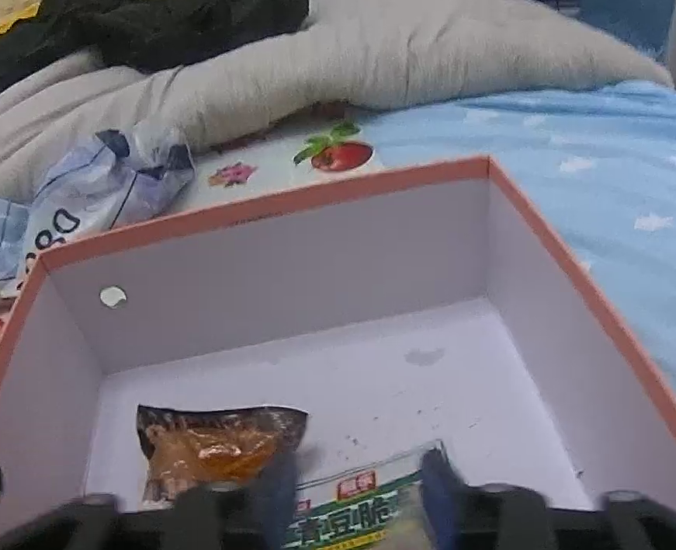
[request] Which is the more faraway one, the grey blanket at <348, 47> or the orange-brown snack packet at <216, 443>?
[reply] The grey blanket.
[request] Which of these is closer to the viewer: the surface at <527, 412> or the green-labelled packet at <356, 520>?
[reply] The green-labelled packet at <356, 520>.
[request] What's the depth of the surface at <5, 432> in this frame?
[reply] 26.3 cm.
